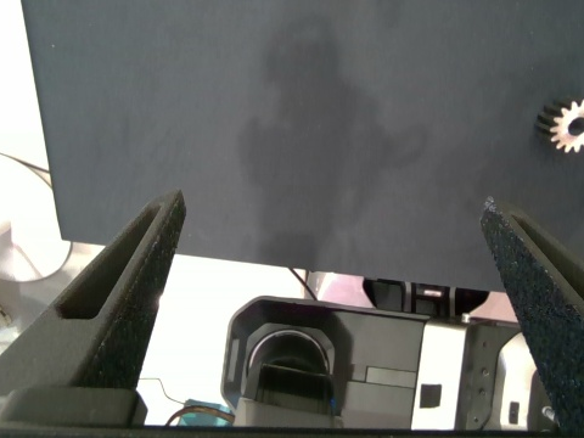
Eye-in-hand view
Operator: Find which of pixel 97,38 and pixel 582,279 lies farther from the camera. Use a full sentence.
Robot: Of pixel 97,38 and pixel 582,279, the more remote from the camera is pixel 97,38.
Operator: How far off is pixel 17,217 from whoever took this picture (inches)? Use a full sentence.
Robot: Pixel 17,217 is at a depth of 49.5 inches.
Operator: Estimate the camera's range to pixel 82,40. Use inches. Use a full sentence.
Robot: The distance between the camera and pixel 82,40 comes out to 12.7 inches.
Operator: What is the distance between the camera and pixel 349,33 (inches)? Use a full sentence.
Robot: The depth at pixel 349,33 is 12.3 inches.
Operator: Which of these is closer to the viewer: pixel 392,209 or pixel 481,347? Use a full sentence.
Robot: Pixel 392,209 and pixel 481,347 differ in depth, and the closer of them is pixel 392,209.
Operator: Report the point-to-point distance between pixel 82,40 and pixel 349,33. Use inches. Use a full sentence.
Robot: Pixel 349,33 lies at a distance from pixel 82,40 of about 8.5 inches.
